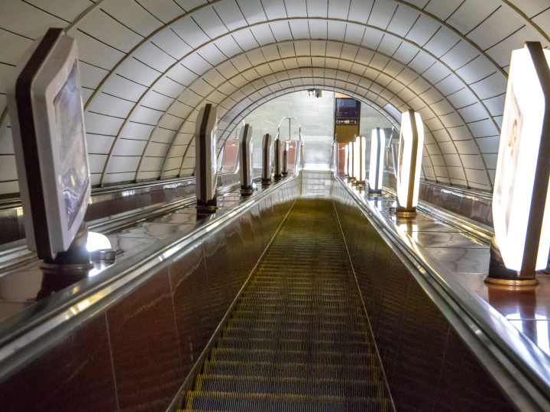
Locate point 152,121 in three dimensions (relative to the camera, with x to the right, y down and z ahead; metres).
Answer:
(-4.87, -3.35, 18.17)

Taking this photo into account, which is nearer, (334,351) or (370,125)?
(334,351)

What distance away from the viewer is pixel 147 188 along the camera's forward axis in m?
14.2

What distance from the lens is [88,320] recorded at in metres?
2.06

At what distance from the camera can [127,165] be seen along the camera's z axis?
61.2 ft

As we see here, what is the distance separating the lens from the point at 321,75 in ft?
80.1

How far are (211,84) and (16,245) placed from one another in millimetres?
17659

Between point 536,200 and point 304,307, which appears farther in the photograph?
point 304,307

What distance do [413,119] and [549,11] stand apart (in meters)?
4.72

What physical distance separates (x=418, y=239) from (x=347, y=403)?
64.0 inches

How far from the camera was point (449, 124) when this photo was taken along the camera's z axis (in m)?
18.9

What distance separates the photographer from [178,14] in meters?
12.2

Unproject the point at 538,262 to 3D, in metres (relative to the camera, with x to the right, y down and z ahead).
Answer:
(1.47, 0.31, 2.52)

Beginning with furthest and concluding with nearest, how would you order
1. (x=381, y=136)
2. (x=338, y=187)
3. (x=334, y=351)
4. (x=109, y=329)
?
1. (x=338, y=187)
2. (x=381, y=136)
3. (x=334, y=351)
4. (x=109, y=329)

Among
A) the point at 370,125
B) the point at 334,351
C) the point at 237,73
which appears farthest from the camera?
the point at 370,125

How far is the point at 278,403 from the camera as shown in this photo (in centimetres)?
323

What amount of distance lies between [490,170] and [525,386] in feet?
59.3

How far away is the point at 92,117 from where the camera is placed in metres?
14.0

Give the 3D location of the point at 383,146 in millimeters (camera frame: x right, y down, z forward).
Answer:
(2599, -1430, 10821)

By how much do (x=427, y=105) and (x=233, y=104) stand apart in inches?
429

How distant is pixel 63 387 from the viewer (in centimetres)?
181

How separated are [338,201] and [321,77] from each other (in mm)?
12724
